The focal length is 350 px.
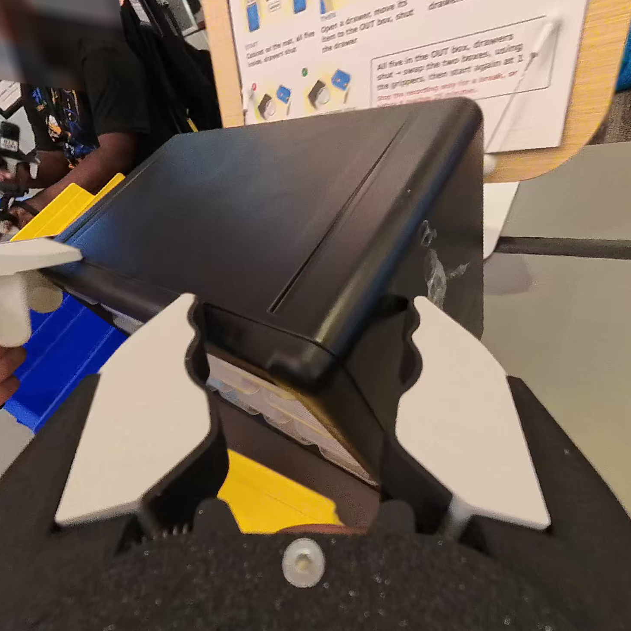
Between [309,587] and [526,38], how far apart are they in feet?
1.052

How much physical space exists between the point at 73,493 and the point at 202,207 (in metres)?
0.158

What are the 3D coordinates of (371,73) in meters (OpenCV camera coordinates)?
(0.044, -0.197, 0.289)

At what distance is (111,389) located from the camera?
0.081 meters

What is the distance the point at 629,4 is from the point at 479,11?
0.268 feet

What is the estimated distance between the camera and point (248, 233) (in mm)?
158

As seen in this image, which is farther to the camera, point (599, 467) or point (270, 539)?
point (599, 467)

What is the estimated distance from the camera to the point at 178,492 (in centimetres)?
6.4

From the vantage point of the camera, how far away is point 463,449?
0.229 ft

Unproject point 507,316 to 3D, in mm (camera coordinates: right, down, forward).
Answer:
(176, 2, 325)

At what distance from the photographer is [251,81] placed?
0.351 metres

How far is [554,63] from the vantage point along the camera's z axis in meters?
0.233

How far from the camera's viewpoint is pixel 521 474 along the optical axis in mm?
65

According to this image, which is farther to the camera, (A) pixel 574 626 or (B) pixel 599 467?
(B) pixel 599 467

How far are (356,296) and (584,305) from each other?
288 mm

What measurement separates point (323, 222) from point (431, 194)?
0.146ft

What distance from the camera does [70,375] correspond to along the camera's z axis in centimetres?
51.0

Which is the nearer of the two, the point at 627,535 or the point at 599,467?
the point at 627,535

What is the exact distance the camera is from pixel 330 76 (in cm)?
30.7

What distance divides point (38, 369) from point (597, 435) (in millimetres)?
630

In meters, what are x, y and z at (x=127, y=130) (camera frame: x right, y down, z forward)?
(-0.590, -0.575, 1.079)
